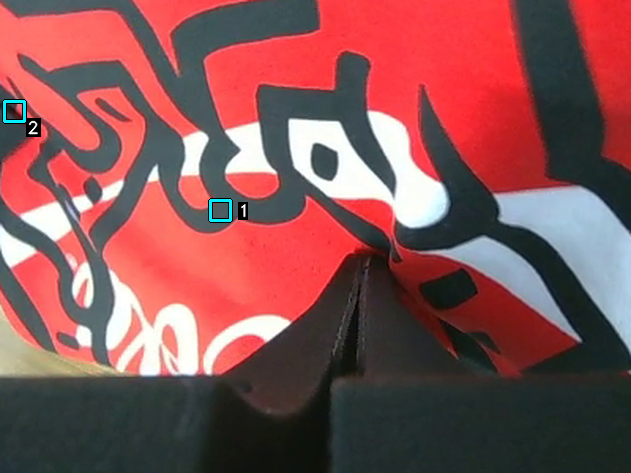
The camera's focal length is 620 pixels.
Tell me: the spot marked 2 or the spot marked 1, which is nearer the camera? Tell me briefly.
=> The spot marked 1 is closer.
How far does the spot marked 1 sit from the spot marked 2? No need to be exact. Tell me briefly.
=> Around 8 centimeters.
